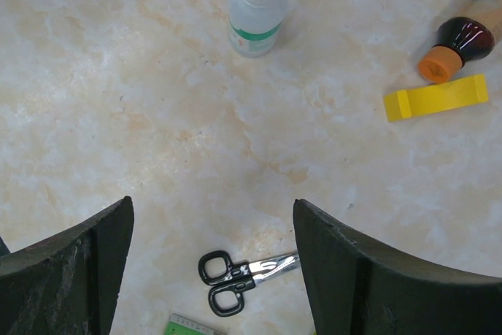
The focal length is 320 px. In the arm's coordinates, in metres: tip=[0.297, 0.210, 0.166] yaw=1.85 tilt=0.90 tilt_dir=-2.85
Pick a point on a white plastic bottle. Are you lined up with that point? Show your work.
White plastic bottle: at (258, 4)
Going straight down, the gripper lands at: (217, 188)
Gap right in the image ≈ 0.028 m
Gap up in the image ≈ 0.129 m
Image right, in the arm's axes = (cos(yaw), sin(yaw)) = (cos(1.85), sin(1.85)) = (-0.276, 0.961)
Image up, in the arm's axes = (-sin(yaw), cos(yaw)) = (-0.961, -0.276)
Move = gap right · image right + gap up · image up = 0.028 · (-0.276, 0.961) + 0.129 · (-0.961, -0.276) = (-0.132, -0.009) m
Target = tip + move = (0.297, 0.210) + (-0.132, -0.009) = (0.165, 0.201) m
Distance to move = √((-0.132)² + (-0.009)²) = 0.132 m
Lined up (within 0.02 m)? 0.132 ≥ 0.02, so no
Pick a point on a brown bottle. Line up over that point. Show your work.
Brown bottle: at (471, 33)
Going straight down, the gripper lands at: (217, 188)
Gap right in the image ≈ 0.205 m
Gap up in the image ≈ 0.128 m
Image right, in the arm's axes = (cos(yaw), sin(yaw)) = (cos(1.85), sin(1.85)) = (-0.276, 0.961)
Image up, in the arm's axes = (-sin(yaw), cos(yaw)) = (-0.961, -0.276)
Move = gap right · image right + gap up · image up = 0.205 · (-0.276, 0.961) + 0.128 · (-0.961, -0.276) = (-0.180, 0.162) m
Target = tip + move = (0.297, 0.210) + (-0.180, 0.162) = (0.117, 0.372) m
Distance to move = √((-0.180)² + 0.162²) = 0.242 m
Lined up before the move (within 0.02 m)? 0.242 ≥ 0.02, so no
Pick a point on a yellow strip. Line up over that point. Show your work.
Yellow strip: at (408, 103)
Going straight down, the gripper lands at: (217, 188)
Gap right in the image ≈ 0.170 m
Gap up in the image ≈ 0.078 m
Image right, in the arm's axes = (cos(yaw), sin(yaw)) = (cos(1.85), sin(1.85)) = (-0.276, 0.961)
Image up, in the arm's axes = (-sin(yaw), cos(yaw)) = (-0.961, -0.276)
Move = gap right · image right + gap up · image up = 0.170 · (-0.276, 0.961) + 0.078 · (-0.961, -0.276) = (-0.122, 0.142) m
Target = tip + move = (0.297, 0.210) + (-0.122, 0.142) = (0.175, 0.352) m
Distance to move = √((-0.122)² + 0.142²) = 0.187 m
Lined up before the move (within 0.02 m)? 0.187 ≥ 0.02, so no
